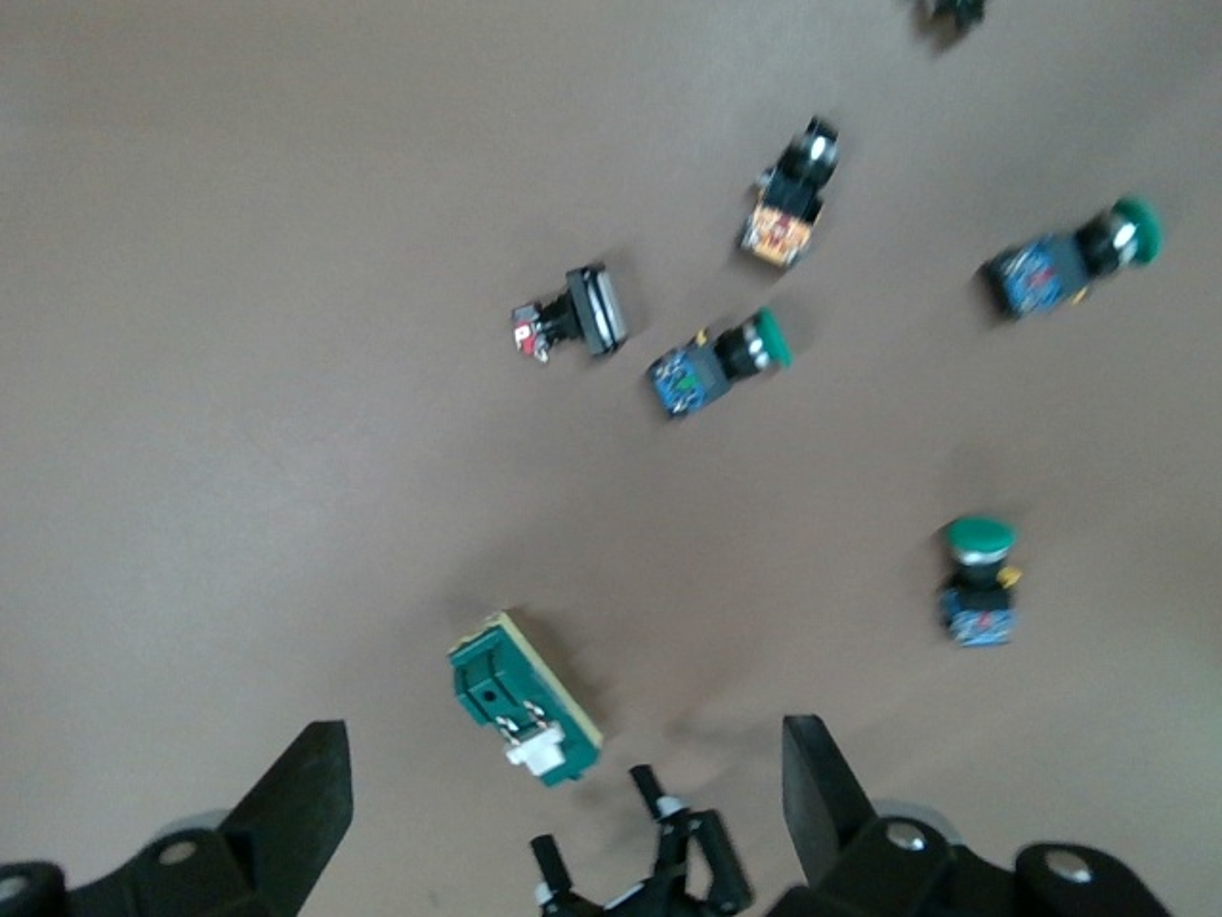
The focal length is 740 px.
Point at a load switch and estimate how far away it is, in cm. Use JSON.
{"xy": [522, 698], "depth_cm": 47.6}
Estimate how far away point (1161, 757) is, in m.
0.505
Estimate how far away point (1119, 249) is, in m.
0.389
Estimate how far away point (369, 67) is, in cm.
41.7
